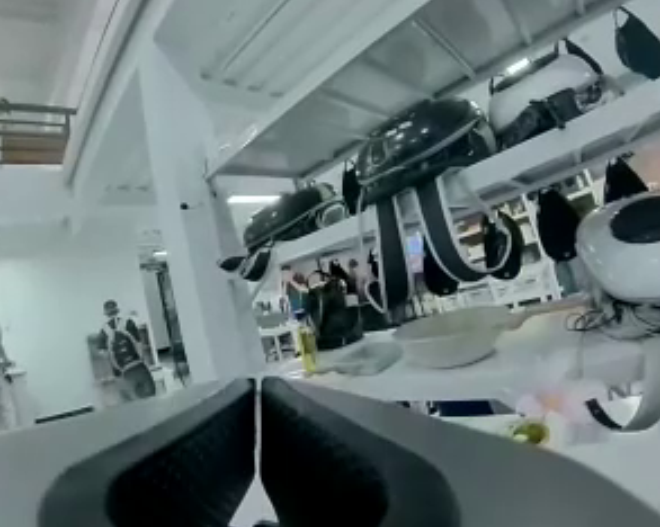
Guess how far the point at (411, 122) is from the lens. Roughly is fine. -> 69 centimetres
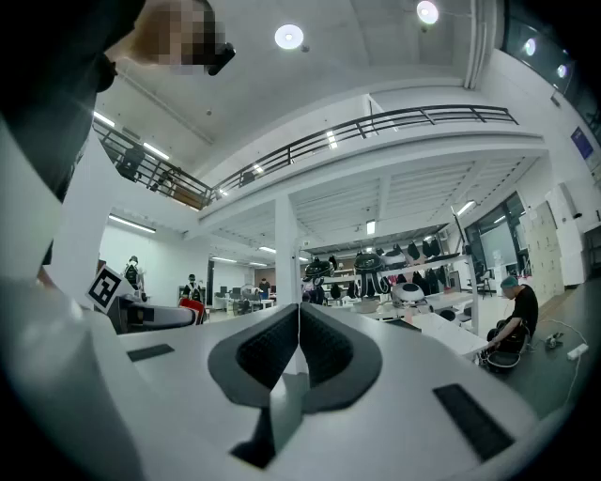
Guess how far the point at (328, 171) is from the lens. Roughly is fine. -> 177 centimetres
